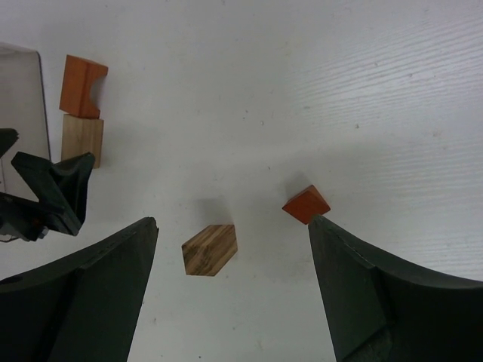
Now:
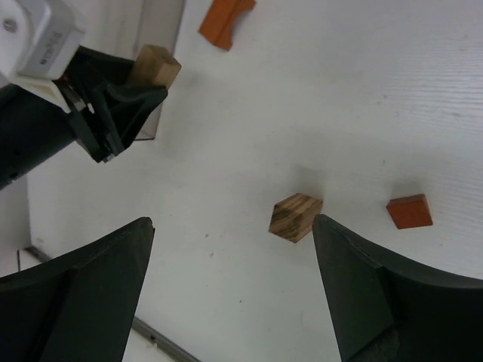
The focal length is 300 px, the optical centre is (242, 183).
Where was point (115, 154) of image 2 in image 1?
moved
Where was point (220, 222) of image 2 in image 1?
[150, 283]
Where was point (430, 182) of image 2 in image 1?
[312, 171]
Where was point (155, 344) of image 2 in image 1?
out of view
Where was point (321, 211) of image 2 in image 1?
[235, 234]
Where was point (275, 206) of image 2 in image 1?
[183, 247]
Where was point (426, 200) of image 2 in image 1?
[316, 188]
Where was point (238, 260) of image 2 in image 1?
[181, 315]
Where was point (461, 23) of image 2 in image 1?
[277, 34]
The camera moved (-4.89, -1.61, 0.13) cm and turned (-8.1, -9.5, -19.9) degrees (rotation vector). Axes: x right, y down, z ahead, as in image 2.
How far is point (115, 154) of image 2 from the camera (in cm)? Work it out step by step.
In image 1: it moved, so can't triangulate
Depth by eye ≈ 27.2 cm
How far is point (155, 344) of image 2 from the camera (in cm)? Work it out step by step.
In image 1: out of view, so can't triangulate
Depth by eye ≈ 50.8 cm
